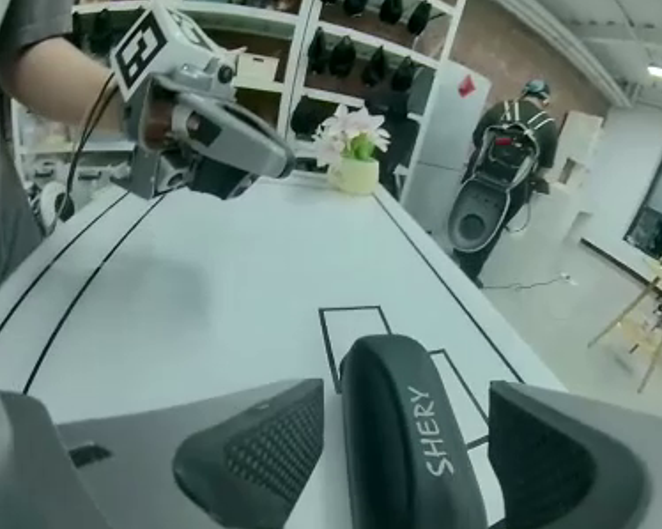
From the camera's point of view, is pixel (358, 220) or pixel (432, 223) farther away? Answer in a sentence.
Of pixel (432, 223) and pixel (358, 220), the camera is farther from pixel (432, 223).
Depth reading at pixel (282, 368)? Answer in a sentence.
The depth of pixel (282, 368) is 0.22 meters.
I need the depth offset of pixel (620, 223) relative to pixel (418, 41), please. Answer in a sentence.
Depth-wise, pixel (620, 223) exceeds pixel (418, 41) by 0.88 meters.
